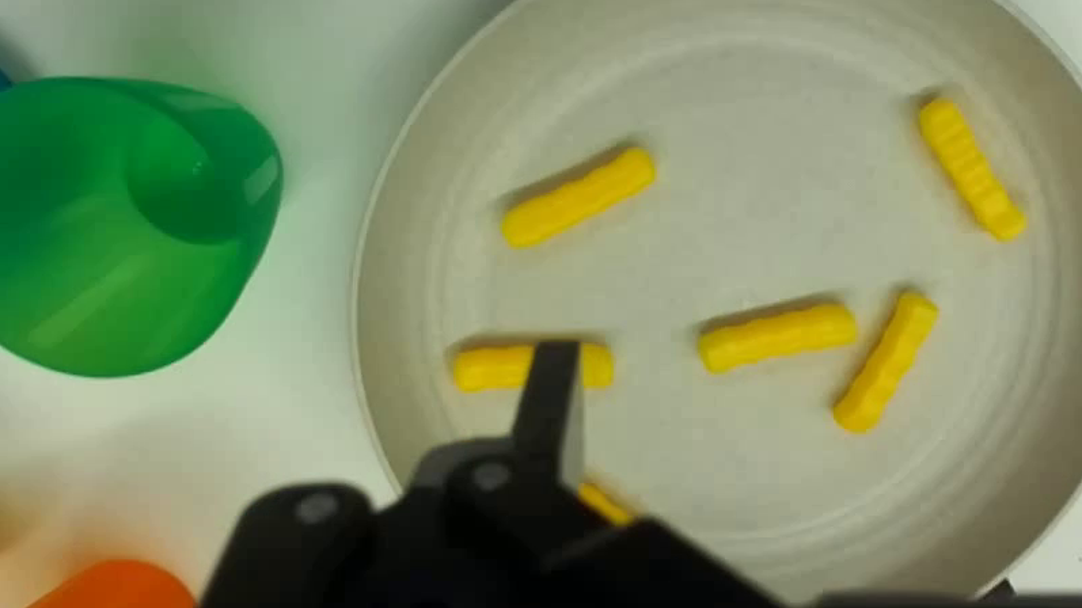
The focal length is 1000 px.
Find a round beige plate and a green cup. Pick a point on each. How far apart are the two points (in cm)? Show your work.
Round beige plate: pixel (741, 45), depth ≈ 31.8 cm
Green cup: pixel (102, 194), depth ≈ 31.4 cm
Gap in the image plane ≈ 20.8 cm
Depth gap = 31.8 - 31.4 = 0.4 cm
Total distance = sqrt(gap in the image plane^2 + depth gap^2) = sqrt(20.8^2 + 0.4^2) = 20.8 cm
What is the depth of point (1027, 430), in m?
0.351
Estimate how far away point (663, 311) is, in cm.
34.2
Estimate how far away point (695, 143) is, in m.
0.326
